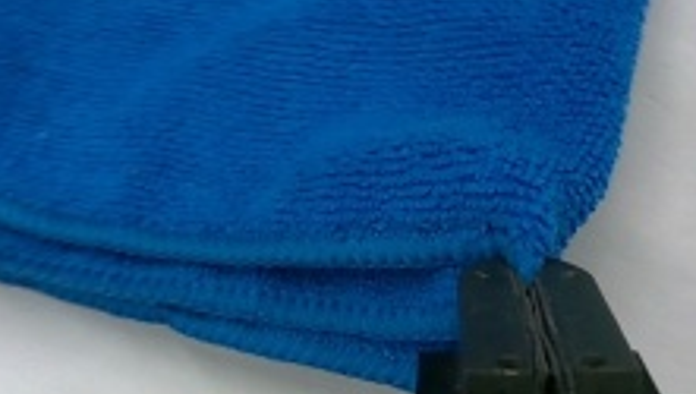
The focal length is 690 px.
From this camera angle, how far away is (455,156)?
107mm

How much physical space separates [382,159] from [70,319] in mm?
84

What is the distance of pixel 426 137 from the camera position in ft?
0.376

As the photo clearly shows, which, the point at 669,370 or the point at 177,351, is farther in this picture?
the point at 177,351

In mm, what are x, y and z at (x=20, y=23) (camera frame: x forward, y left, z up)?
(182, 76, 40)

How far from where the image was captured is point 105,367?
0.149 meters

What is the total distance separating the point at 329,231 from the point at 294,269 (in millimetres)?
11

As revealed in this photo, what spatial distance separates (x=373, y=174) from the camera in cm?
11.3

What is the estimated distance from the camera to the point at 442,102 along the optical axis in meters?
0.129

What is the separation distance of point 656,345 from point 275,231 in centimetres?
7.5

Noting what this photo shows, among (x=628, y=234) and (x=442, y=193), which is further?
(x=628, y=234)

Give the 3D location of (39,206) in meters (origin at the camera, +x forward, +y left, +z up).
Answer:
(0.138, 0.056, -0.002)

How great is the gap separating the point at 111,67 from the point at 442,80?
3.12 inches

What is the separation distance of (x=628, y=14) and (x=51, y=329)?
13.7cm

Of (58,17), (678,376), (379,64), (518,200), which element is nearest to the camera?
(518,200)

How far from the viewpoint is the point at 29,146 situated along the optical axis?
154 millimetres

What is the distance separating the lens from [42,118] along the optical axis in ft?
0.526

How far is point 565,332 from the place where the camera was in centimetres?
7.8

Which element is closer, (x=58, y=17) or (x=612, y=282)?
(x=612, y=282)

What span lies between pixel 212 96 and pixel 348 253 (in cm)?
5.9

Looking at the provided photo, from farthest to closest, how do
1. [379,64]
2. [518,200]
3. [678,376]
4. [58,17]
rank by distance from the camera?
[58,17], [379,64], [678,376], [518,200]

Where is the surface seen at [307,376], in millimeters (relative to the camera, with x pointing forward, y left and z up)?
(138, 8, -36)

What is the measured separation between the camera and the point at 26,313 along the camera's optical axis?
6.29 inches
